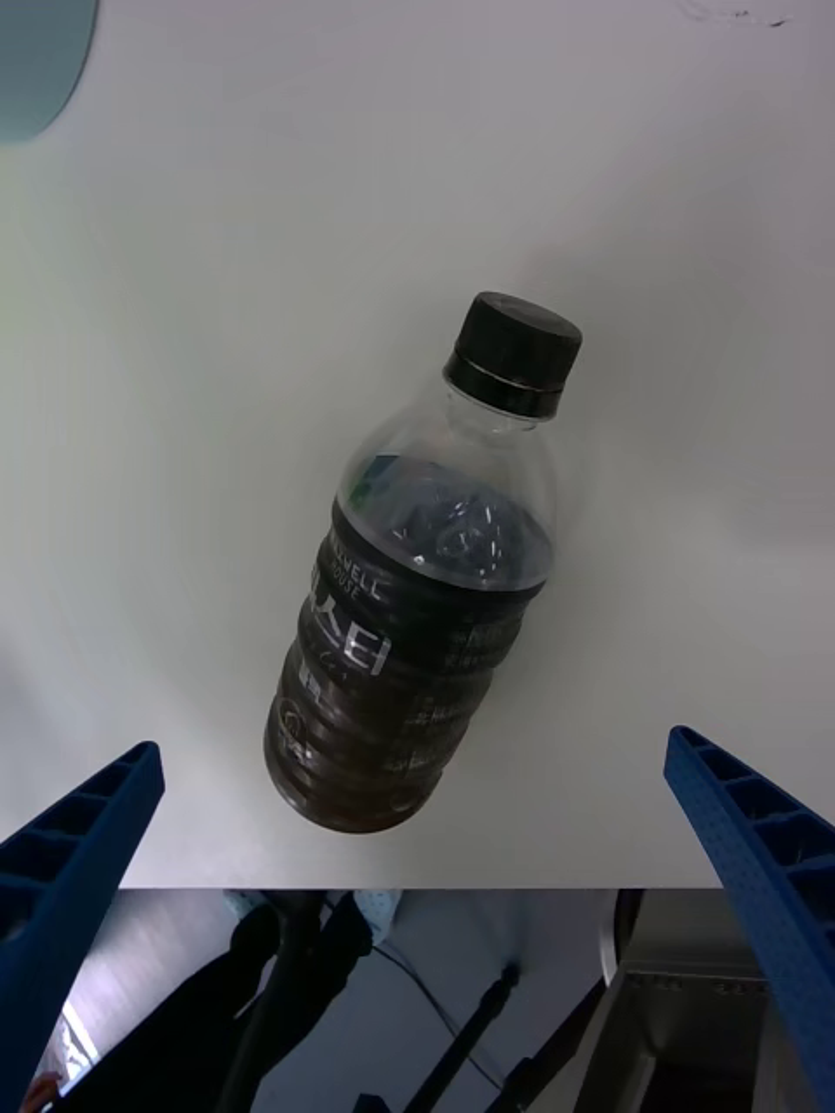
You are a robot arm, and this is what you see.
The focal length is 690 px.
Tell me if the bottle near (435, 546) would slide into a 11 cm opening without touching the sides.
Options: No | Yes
Yes
